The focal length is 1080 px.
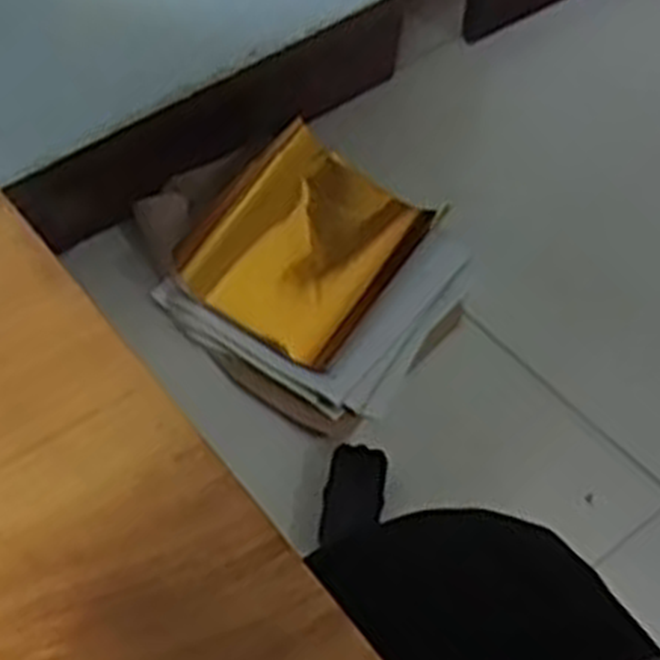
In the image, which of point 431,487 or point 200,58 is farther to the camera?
point 200,58

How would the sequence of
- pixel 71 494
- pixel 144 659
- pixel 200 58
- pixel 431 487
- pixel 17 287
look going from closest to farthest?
pixel 144 659 < pixel 71 494 < pixel 17 287 < pixel 431 487 < pixel 200 58

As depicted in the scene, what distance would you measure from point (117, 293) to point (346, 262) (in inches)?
9.28

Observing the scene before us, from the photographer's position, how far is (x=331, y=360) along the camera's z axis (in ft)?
3.555

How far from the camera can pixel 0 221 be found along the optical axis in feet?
1.754

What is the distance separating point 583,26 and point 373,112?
0.321 metres

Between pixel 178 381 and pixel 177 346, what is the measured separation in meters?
0.041

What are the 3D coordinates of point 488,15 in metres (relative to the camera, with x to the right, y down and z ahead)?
(0.184, -0.367, 1.365)

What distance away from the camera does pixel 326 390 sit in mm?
1027

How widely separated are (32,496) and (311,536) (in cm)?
51.5

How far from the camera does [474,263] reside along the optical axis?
113.9cm

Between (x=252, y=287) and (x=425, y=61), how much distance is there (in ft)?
1.335

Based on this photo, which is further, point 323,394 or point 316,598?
point 323,394

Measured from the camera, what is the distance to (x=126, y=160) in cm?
114.3

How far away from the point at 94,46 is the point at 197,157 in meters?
0.155

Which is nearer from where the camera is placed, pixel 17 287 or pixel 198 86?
pixel 17 287

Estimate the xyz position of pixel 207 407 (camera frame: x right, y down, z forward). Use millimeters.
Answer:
(-117, 73, 1025)

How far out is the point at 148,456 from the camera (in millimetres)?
462

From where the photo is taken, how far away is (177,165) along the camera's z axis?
1166 mm

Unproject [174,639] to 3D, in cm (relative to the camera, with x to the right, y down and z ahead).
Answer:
(-6.1, 12.2, 41.5)

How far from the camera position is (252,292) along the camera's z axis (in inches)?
43.74

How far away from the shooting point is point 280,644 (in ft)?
1.364

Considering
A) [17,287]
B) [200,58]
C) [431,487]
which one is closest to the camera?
[17,287]
